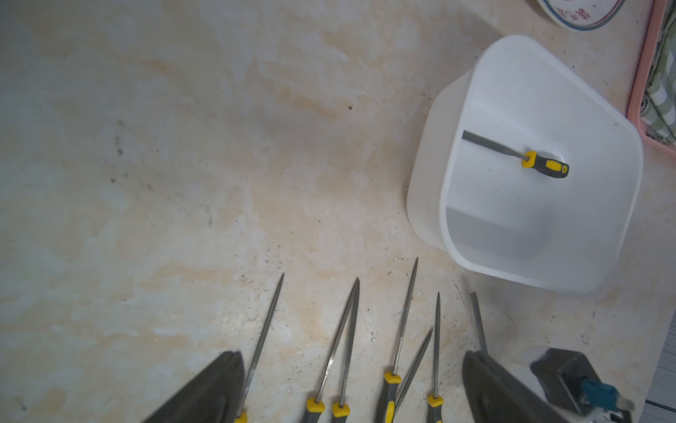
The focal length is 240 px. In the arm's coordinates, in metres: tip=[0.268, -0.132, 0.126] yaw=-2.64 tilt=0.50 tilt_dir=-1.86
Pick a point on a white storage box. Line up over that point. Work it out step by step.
White storage box: pixel (524, 226)
Spot straight below the gripper: (294, 267)
Gap right in the image ~ 0.268 m
Gap up in the image ~ 0.019 m
Image right, in the arm's axes = (cos(yaw), sin(yaw)) = (cos(-2.64), sin(-2.64)) = (-0.877, -0.481)
Image up, in the arm's axes = (-sin(yaw), cos(yaw)) = (0.481, -0.877)
Move = gap right * image right + gap up * image up = 0.268 * (-0.877, -0.481) + 0.019 * (0.481, -0.877) = (-0.226, -0.146) m
Goal = tip + move = (0.268, -0.132) + (-0.226, -0.146) = (0.042, -0.278) m
Distance to move = sqrt((-0.226)**2 + (-0.146)**2) = 0.269 m
Lined up already (within 0.02 m)? 0.269 >= 0.02, so no
